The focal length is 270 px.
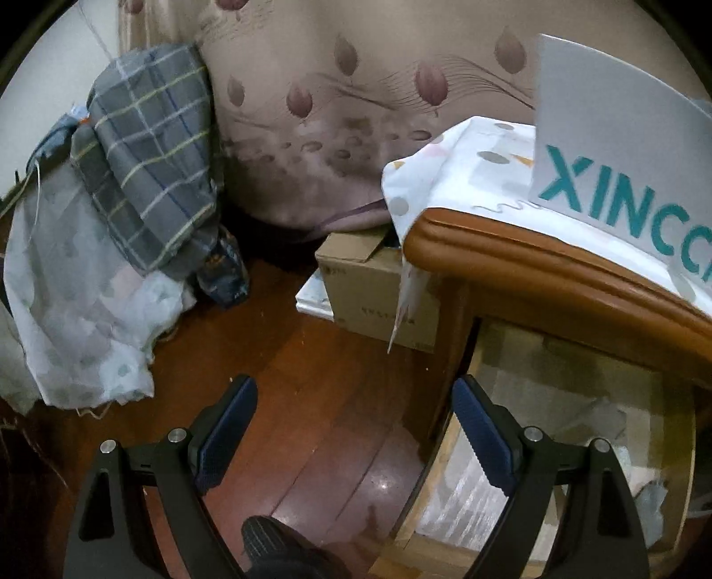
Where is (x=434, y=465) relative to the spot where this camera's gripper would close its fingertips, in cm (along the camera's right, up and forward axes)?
(6.5, -9.6, 5.6)

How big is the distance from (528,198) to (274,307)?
763 millimetres

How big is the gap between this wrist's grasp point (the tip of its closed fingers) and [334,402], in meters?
0.484

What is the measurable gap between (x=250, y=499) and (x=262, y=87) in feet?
2.873

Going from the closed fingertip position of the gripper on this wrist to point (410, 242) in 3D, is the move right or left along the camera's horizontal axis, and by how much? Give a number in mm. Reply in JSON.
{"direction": "right", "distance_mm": 33}

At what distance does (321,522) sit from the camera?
1.298 feet

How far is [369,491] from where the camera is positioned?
432mm

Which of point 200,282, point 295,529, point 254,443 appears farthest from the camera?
point 200,282

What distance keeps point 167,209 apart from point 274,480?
2.212 feet

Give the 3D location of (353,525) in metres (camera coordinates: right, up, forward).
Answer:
(-0.002, -0.413, 0.386)

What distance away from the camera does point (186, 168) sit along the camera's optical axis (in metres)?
0.611

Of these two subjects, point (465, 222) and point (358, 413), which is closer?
point (465, 222)

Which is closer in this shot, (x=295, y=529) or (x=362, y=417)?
(x=295, y=529)

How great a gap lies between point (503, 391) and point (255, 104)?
70.5cm

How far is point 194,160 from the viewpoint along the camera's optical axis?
2.025ft

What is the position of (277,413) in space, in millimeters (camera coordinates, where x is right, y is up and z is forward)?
(-175, -250, 572)

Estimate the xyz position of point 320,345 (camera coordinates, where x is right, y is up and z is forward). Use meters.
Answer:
(-0.088, -0.108, 0.691)

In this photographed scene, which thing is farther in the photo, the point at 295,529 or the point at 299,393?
the point at 299,393

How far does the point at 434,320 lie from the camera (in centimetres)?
53.9

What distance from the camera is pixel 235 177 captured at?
698mm

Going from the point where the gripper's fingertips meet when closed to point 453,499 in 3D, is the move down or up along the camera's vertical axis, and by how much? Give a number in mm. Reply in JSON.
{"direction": "down", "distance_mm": 163}

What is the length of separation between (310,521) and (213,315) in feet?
2.273

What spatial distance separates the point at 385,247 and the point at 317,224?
0.666 feet

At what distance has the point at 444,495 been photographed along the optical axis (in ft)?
0.711

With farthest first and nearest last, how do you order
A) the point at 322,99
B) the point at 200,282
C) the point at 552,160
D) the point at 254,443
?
1. the point at 200,282
2. the point at 254,443
3. the point at 322,99
4. the point at 552,160

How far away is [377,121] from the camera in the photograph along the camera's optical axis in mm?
437

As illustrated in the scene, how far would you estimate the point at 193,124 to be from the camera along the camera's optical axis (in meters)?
0.571
